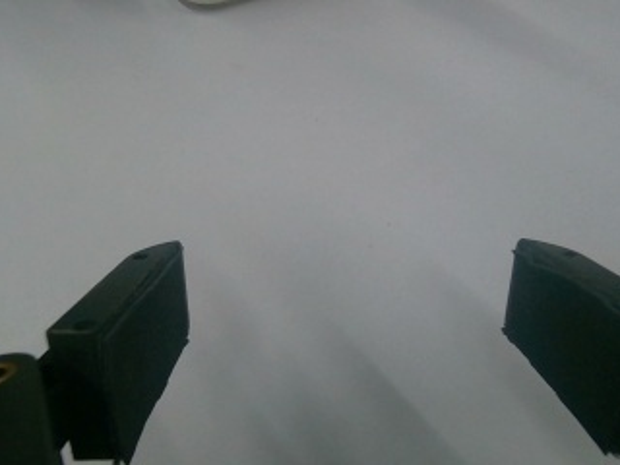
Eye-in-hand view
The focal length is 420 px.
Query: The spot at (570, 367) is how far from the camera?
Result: 3.0 in
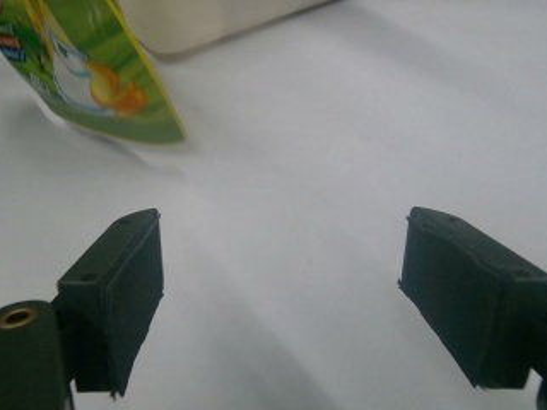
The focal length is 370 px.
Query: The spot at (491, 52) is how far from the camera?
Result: 11.5 in
